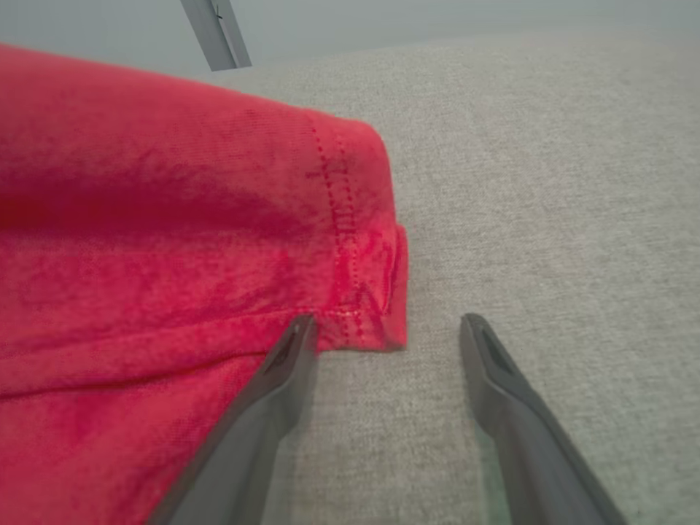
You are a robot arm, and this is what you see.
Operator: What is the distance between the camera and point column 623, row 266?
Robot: Around 4.3 inches
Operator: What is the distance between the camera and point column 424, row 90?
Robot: Around 8.1 inches
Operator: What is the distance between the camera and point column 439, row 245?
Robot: Around 4.9 inches
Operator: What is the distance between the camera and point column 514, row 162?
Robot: Around 5.9 inches
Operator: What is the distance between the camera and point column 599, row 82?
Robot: Around 7.6 inches
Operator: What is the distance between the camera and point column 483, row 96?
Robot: Around 7.6 inches
